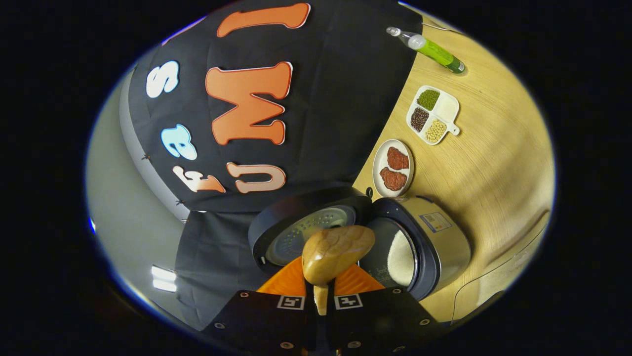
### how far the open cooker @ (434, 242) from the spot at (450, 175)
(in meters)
Straight line: 0.221 m.

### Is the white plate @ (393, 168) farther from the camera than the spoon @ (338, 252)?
Yes.

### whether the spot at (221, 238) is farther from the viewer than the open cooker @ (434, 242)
Yes.

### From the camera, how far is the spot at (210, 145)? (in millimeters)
Roughly 568 mm.

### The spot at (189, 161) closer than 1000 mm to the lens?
Yes.

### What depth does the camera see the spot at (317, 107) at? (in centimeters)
50.6 cm.

